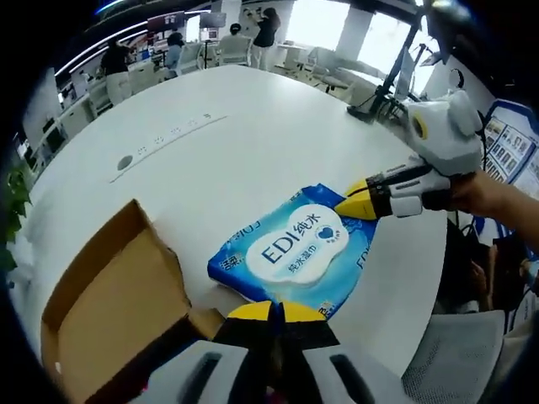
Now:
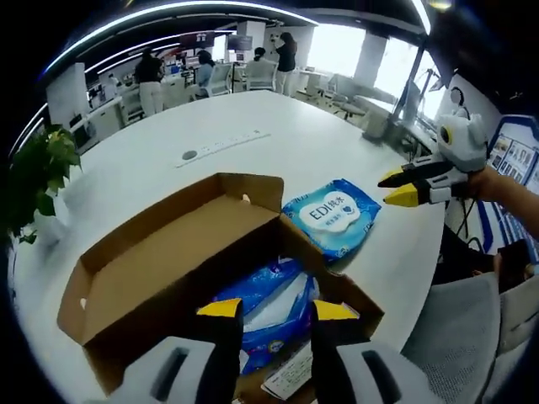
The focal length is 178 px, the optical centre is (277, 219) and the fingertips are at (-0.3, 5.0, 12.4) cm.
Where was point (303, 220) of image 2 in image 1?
[251, 267]
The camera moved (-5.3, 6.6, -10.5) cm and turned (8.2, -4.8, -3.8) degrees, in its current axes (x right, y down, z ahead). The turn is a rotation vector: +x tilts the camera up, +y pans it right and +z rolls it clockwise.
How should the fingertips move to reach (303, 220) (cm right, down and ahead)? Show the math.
Match in image 1: (251, 267)
Lens distortion: small
With the camera's turn undone = (251, 267) rotated by (-8.2, 4.8, 3.8) degrees = (261, 294)
Shift in y = 294 - 220 = 74 px
Pixels from centre = 294 - 219 = 75 px
Depth = (focal length * move down - pixels from centre * move ahead) / shift = (178 * 6.6 - 75 * (-10.5)) / 74 = (1174.8 - (-787.5)) / 74 = 1962.3 / 74 = 26.5 cm
Right of the camera = (x - centre x) * depth / focal length = (303 - 277) * 26.5 / 178 = 3.9 cm
Down from the camera = (y - centre y) * depth / focal length = (220 - 219) * 26.5 / 178 = 0.1 cm
From the fingertips = (right, down, depth) - fingertips = (3.9, 0.1, 26.5) - (-0.3, 5.0, 12.4) = (4.2, -4.9, 14.1) cm
Is that point where the fingertips would close? no
